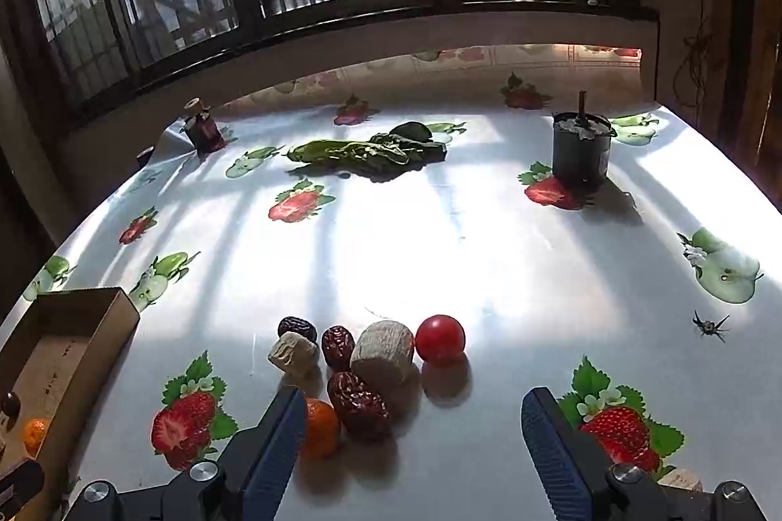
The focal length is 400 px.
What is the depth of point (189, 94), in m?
1.205
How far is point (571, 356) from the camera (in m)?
0.226
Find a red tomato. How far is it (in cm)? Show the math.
Position in the image: (440, 336)
Edge pixels: (440, 314), (440, 367)
Span in pixels = 367 − 314 = 53 px
Physical span ≈ 3.1 cm
Depth = focal length × physical span / span in pixels = 400 × 3.1 / 53 = 23.4 cm
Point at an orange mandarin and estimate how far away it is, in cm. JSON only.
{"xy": [320, 427], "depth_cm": 19.2}
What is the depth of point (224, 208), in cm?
43.4
